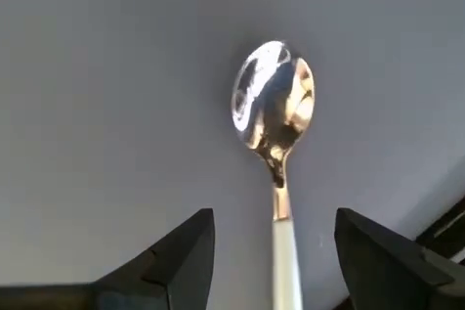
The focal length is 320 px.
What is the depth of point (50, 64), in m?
0.11
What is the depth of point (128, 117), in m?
0.12
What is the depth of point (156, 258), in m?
0.07
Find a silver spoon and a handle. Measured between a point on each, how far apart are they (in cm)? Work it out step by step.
Silver spoon: pixel (274, 88), depth ≈ 11.7 cm
Handle: pixel (286, 279), depth ≈ 15.4 cm
Offset in the image plane ≈ 8.3 cm
Depth offset = 15.4 - 11.7 = 3.7 cm
Total distance = sqrt(offset in the image plane^2 + depth offset^2) = sqrt(8.3^2 + 3.7^2) = 9.1 cm
